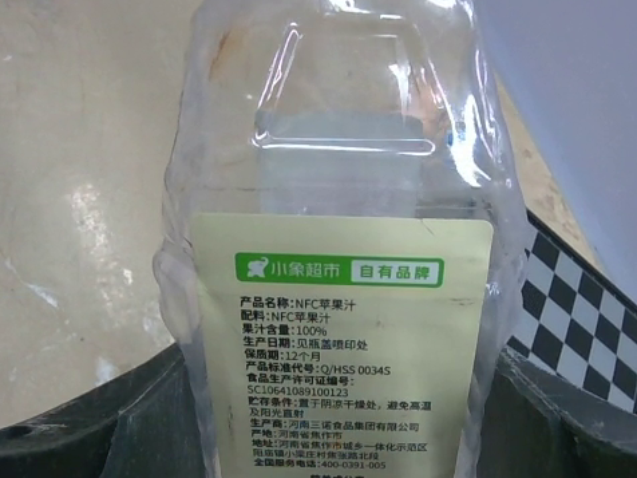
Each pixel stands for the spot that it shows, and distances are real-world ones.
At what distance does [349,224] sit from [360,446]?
2.01 inches

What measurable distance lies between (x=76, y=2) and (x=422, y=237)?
487mm

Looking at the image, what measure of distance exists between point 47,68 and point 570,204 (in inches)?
23.04

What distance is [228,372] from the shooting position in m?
0.101

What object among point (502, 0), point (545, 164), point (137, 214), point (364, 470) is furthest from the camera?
point (502, 0)

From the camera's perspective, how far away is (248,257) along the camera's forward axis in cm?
9.0

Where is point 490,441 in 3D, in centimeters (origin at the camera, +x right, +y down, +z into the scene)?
(3.7, 4.4, 10.9)

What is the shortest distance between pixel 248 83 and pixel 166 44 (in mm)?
432

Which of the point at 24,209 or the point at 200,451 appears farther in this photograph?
the point at 24,209

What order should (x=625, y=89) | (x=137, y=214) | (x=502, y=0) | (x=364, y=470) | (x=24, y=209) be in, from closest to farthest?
1. (x=364, y=470)
2. (x=24, y=209)
3. (x=137, y=214)
4. (x=625, y=89)
5. (x=502, y=0)

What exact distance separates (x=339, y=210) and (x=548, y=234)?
54.5 centimetres

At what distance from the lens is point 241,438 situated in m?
0.109

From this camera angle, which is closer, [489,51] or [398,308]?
[398,308]

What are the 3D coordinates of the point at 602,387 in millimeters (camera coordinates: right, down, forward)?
(292, 152, 513)

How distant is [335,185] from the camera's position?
0.094m

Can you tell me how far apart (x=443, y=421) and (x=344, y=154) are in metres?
0.057

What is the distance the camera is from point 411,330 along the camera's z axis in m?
0.094

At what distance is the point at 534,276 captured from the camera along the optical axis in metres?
0.538

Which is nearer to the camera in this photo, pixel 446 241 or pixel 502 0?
pixel 446 241

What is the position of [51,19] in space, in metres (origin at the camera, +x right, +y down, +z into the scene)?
(-0.218, -0.179, 0.452)

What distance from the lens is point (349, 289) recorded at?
91 mm

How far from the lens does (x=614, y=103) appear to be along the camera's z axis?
2.013 ft

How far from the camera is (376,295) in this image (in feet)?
0.300
